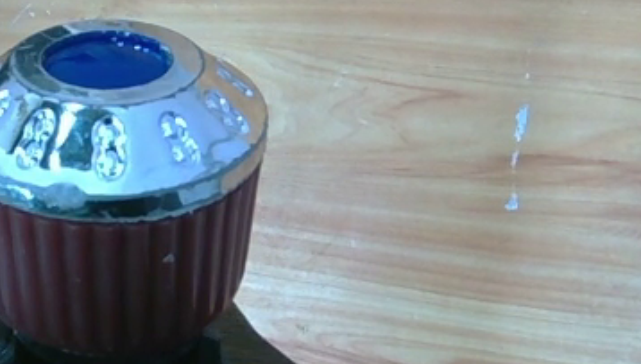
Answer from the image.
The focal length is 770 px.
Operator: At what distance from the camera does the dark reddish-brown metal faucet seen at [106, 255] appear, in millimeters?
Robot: The dark reddish-brown metal faucet seen at [106, 255] sits about 85 millimeters away.
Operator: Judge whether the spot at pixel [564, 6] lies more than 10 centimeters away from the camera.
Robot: yes
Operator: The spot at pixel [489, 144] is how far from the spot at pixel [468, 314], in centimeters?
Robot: 7.0 centimeters or so.
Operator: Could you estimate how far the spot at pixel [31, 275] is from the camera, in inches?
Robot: 3.4 inches from the camera.
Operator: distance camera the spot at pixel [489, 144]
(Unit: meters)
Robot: 0.334 meters.
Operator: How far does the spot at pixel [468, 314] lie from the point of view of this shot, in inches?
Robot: It's roughly 13.1 inches from the lens.
